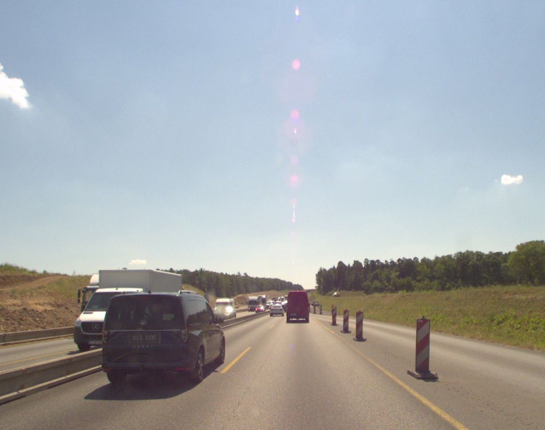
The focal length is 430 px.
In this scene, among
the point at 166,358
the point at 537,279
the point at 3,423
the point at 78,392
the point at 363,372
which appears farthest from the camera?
the point at 537,279

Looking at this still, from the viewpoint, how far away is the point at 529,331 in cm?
1914

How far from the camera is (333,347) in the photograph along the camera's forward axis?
48.0 feet

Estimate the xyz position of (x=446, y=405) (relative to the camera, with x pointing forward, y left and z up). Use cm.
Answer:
(582, -257, -272)

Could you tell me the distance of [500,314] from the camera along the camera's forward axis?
23.6 m

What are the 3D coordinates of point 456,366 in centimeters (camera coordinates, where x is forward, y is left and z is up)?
(944, -433, -346)

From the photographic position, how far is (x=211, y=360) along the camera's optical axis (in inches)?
430

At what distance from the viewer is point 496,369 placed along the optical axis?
8946 mm

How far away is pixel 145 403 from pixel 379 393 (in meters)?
3.81

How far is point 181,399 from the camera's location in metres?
6.62

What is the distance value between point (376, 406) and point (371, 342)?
10517 millimetres

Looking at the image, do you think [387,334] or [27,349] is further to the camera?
[387,334]

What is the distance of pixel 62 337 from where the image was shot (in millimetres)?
21341

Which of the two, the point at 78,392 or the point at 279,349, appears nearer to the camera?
the point at 78,392

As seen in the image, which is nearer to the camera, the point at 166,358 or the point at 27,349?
the point at 166,358

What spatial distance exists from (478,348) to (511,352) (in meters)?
1.19

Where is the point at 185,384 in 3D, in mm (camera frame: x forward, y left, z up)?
(7053, 1482, -2847)

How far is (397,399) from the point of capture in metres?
6.19

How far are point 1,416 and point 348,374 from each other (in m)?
6.10

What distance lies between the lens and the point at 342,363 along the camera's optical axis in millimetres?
10342

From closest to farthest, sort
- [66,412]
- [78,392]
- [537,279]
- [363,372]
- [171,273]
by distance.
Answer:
[66,412]
[78,392]
[363,372]
[171,273]
[537,279]

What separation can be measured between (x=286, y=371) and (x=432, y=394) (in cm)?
358

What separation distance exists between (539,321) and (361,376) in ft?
52.2
